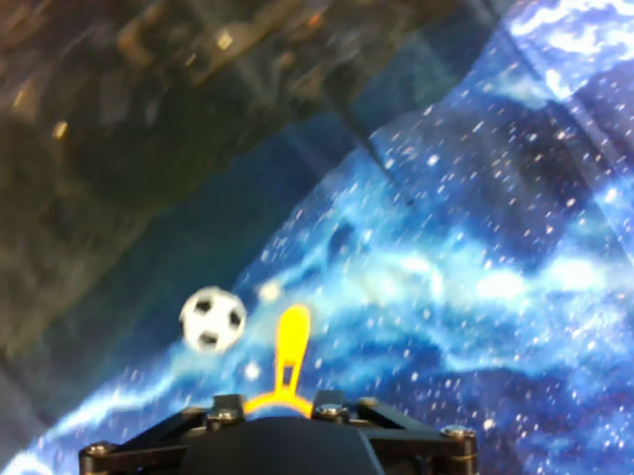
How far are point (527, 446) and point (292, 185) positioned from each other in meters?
0.201

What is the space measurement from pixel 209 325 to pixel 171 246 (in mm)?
57

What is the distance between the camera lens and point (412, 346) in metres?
0.344

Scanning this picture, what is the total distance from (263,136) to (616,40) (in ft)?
0.669

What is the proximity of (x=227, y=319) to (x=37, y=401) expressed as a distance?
5.06 inches

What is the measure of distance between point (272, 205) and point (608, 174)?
0.620 feet

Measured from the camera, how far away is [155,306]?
1.111 feet

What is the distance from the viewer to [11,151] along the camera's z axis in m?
0.334

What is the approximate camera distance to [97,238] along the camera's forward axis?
0.337 metres

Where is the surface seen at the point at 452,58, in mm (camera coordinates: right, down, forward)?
(76, -100, 342)

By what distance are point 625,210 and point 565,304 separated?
0.062 meters

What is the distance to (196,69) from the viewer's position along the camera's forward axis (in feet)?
1.105

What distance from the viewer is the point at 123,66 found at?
335mm

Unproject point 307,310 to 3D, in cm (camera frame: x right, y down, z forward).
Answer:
(-0.6, 4.2, 34.2)

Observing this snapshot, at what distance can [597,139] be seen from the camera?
34.6 centimetres

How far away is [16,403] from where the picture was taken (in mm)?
337

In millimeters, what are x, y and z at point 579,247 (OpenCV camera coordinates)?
(147, 6, 346)

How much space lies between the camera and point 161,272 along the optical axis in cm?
33.9
